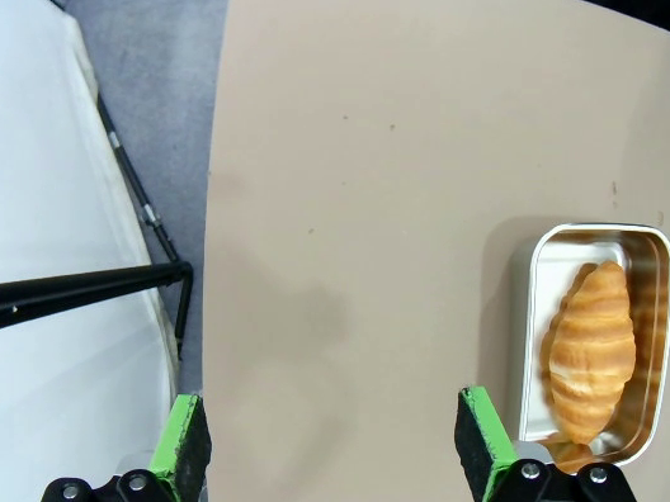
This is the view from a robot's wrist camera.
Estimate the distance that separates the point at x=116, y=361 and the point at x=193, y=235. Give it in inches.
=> 16.1 inches.
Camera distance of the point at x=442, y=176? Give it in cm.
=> 32.6 centimetres.
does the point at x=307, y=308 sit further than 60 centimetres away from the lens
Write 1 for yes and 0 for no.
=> 0
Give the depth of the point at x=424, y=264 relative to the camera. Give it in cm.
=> 32.8 centimetres.
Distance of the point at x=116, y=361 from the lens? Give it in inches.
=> 34.3 inches.
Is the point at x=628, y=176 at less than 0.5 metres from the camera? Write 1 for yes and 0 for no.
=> 1
